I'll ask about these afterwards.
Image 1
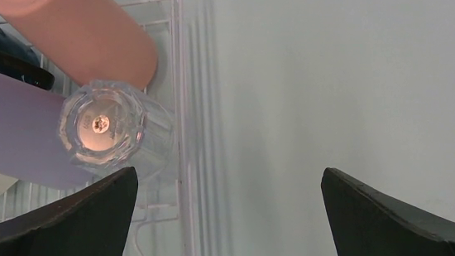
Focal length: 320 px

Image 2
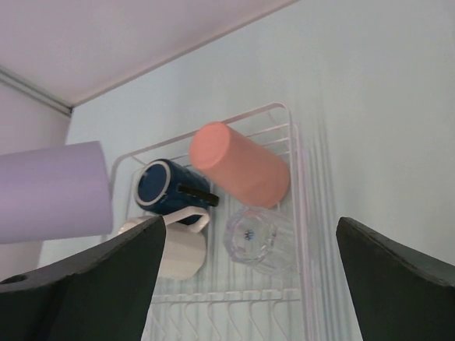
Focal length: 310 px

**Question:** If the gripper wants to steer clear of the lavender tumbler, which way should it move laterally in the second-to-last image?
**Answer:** right

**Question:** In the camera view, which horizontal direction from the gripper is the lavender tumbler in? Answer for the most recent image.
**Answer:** left

